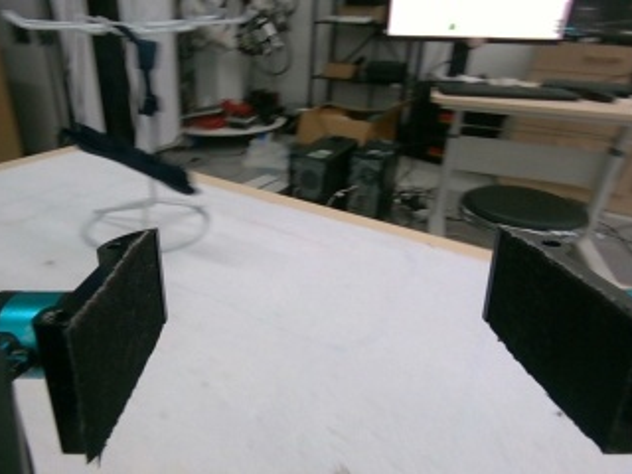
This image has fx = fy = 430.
- Measure the straight-line distance from the surface at <358, 301> to the surface at <559, 218>. Give it in centimetres.
= 96.7
- Checking: how far is the surface at <559, 218> from my camera right now, in centimetres?
= 113.8
- Pick the nearer of the surface at <28, 109> and the surface at <271, 338>.
= surface at <271, 338>
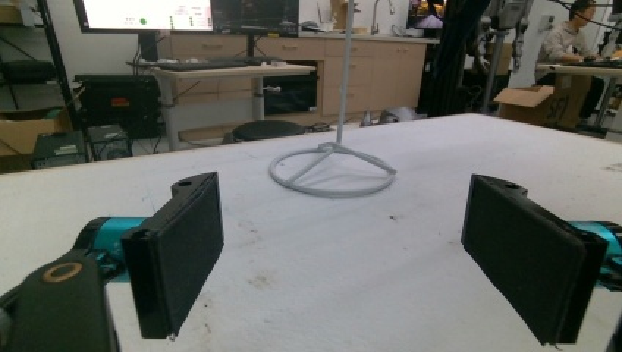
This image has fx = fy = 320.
- Measure the straight-line distance from the surface at <191, 200> to the surface at <27, 188>. Give it in centimetres.
= 33.1
- Checking: how far is the surface at <295, 97> from my camera right now, in centimetres?
= 250.4
- Pick the nearer of the surface at <191, 200> and the surface at <33, 63>.
= surface at <191, 200>
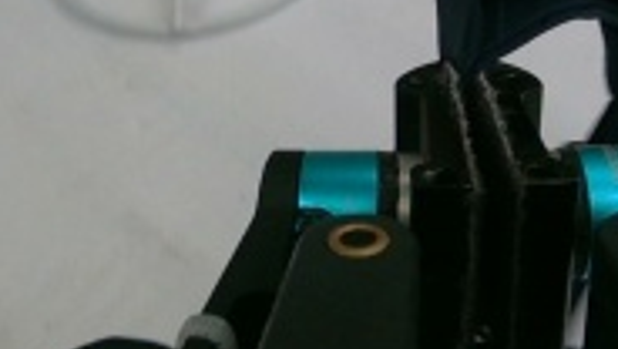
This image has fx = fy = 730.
- Measure the straight-line distance from the surface at <142, 213> to the surface at <481, 145>. Give it in centimetres.
= 18.0
- Checking: how far is the surface at <478, 317> from my camera right now, in centimetres?
= 8.7
- Pick the nearer of the surface at <481, 145> and the surface at <384, 88>.
= surface at <481, 145>
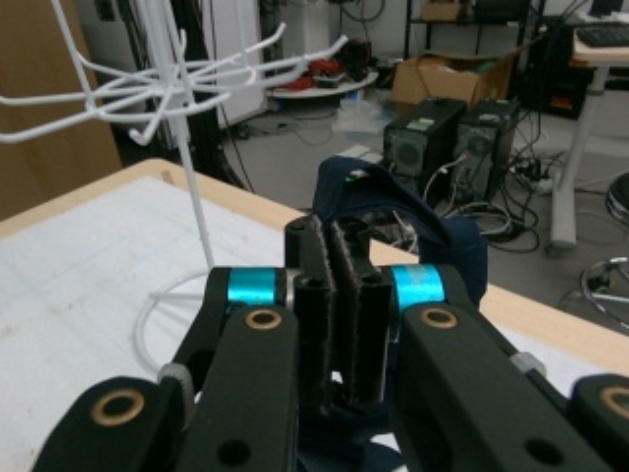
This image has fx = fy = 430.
- Measure the straight-line distance from the surface at <354, 236> to the surface at <223, 284>. Give it in centimetres.
= 3.5
- Checking: how far is the surface at <327, 22> from my camera right now, in centimetres?
= 307.6
- Pick the nearer of the surface at <223, 284> and the surface at <537, 32>.
= surface at <223, 284>
